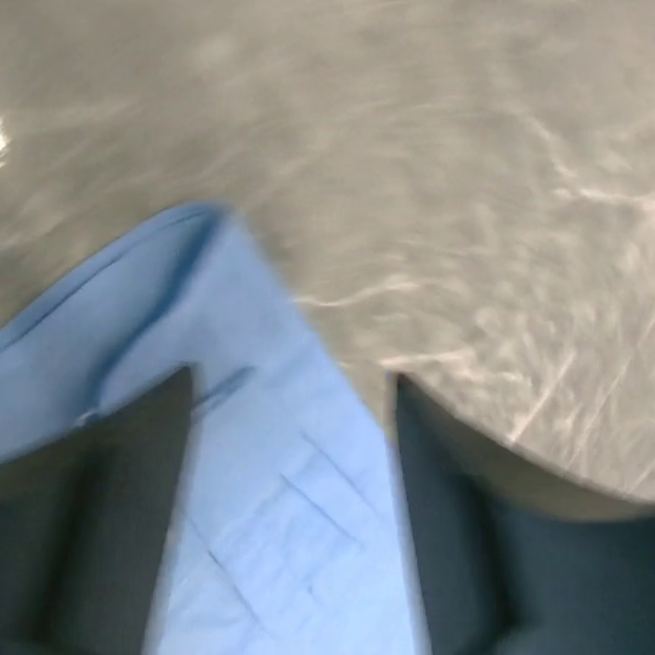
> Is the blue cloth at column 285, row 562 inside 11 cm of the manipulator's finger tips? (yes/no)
no
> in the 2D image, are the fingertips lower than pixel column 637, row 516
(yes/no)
no
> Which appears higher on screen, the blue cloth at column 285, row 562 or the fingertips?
the fingertips
